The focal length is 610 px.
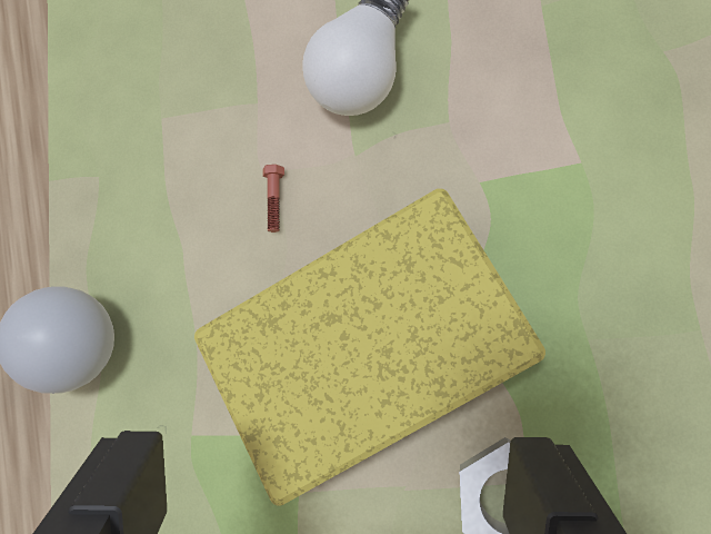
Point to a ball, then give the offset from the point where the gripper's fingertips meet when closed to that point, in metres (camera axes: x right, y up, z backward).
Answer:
(56, 339), offset (-0.099, 0.023, -0.069)

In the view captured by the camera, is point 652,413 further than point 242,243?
No

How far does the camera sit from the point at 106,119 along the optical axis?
0.870 ft

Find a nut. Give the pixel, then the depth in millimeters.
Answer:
(473, 483), 198 millimeters

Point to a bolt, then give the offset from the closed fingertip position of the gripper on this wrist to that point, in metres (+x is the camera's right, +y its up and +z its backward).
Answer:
(273, 195), offset (-0.028, 0.076, -0.096)

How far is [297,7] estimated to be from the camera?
258mm

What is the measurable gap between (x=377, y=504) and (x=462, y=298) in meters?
0.083

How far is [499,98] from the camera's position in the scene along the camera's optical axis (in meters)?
0.236

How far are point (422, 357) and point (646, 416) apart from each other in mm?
82

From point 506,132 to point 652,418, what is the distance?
114 millimetres

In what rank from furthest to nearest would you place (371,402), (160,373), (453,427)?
(160,373) → (453,427) → (371,402)

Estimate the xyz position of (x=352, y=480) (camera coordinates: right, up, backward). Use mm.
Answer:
(-1, -77, -221)

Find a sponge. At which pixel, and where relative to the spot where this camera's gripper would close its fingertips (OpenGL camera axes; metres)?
(366, 346), offset (0.008, 0.023, -0.055)

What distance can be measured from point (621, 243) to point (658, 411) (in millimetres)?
59

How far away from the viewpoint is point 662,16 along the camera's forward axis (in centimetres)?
23.0

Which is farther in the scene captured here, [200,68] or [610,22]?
[200,68]

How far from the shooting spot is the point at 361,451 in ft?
0.631

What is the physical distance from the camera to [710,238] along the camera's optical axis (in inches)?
8.41

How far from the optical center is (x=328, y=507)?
221 mm

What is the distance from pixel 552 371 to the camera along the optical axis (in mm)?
215

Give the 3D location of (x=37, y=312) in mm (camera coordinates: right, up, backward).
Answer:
(-111, -16, -213)

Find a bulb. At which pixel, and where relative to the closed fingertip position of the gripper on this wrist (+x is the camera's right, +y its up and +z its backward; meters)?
(354, 58), offset (0.004, 0.121, -0.070)
